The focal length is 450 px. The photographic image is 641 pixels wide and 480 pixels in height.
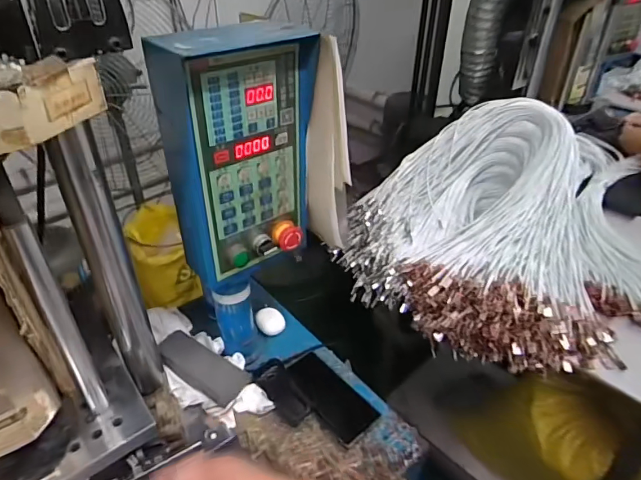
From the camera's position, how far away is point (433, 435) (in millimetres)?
1601

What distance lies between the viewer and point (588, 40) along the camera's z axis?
1204mm

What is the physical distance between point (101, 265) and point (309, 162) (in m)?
0.297

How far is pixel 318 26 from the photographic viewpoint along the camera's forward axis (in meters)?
1.527

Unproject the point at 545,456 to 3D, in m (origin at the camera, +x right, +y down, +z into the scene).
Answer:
(0.499, 0.481, 1.043)

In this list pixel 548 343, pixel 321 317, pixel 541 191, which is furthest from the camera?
pixel 321 317

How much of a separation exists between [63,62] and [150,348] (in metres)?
0.427

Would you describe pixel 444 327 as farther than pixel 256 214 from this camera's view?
Yes

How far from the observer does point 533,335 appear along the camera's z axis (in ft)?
2.544

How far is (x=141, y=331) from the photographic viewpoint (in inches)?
24.47

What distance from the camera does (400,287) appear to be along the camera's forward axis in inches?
36.92

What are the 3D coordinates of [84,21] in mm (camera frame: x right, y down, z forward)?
(-200, -185, 363)

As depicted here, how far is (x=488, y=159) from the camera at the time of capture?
1035mm

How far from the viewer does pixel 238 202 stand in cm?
58.2

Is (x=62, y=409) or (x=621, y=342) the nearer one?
(x=62, y=409)

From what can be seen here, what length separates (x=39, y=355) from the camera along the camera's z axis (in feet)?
1.564

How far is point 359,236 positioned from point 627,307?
1.725 ft

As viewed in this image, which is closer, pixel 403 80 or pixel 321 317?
pixel 321 317

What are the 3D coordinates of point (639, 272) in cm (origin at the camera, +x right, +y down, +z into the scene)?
(67.7, 6.7, 98.9)

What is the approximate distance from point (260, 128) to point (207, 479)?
0.406m

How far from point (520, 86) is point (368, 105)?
1.432 metres

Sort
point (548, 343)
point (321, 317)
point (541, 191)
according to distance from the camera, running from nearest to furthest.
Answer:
point (548, 343) < point (541, 191) < point (321, 317)

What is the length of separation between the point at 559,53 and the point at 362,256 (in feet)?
2.584
